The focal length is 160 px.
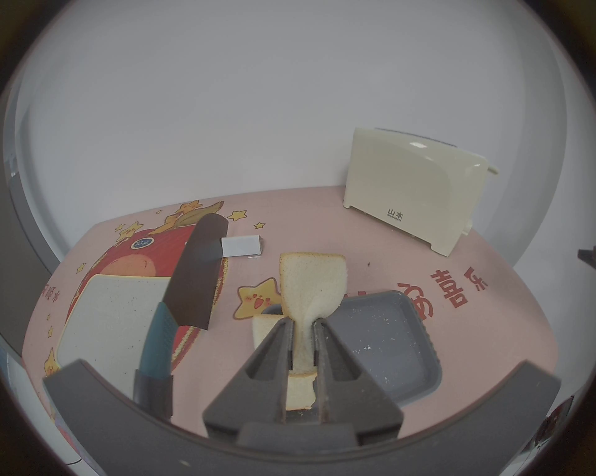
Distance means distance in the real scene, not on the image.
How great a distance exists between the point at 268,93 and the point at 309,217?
282 mm

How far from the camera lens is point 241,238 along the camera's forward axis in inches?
8.23

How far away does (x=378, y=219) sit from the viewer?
28.3 centimetres

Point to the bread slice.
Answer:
(312, 282)

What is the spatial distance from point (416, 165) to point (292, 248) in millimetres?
217

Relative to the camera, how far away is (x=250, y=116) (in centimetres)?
29.3

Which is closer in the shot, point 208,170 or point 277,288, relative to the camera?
point 277,288

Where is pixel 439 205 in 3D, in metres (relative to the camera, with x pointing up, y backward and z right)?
(0.046, -0.183, 0.202)

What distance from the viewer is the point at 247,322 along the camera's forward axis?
14.8 centimetres

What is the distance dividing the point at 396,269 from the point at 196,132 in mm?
476

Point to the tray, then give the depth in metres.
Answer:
(398, 362), 0.105 metres

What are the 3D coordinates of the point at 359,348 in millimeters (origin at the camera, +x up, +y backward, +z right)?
(-99, -122, 54)

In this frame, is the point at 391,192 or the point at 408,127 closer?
the point at 391,192

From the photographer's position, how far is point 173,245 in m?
0.244

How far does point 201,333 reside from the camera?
13.5 cm

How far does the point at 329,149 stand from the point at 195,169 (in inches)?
13.27

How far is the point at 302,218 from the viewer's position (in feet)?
0.965

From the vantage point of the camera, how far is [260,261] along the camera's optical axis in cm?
21.5

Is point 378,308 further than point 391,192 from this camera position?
No
